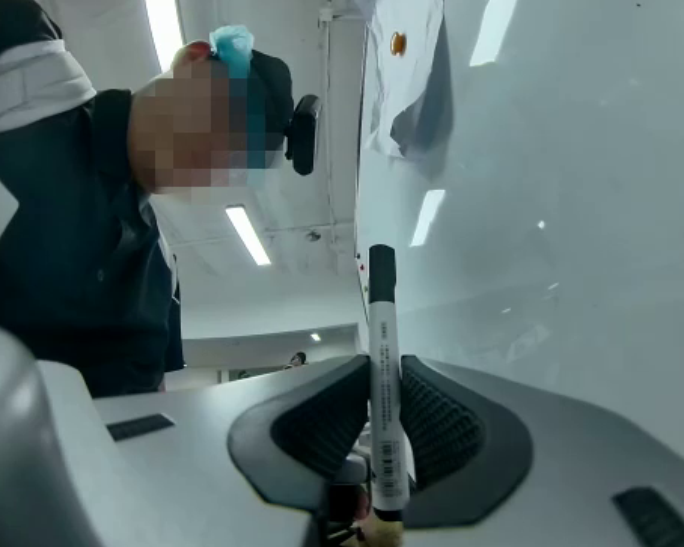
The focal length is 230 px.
The camera's distance to the marker located at column 384, row 377 is greater than its distance to point column 603, row 214 by 2.4 inches.
From where the picture was taken, point column 384, row 299 is about 4.6 inches away.
The z-distance from the camera to point column 383, row 271 is 4.8 inches.
The marker located at column 384, row 377 and point column 384, row 452 sit about 1.5 inches from each other.
The estimated depth of point column 384, row 452 from the camera is 3.8 inches.
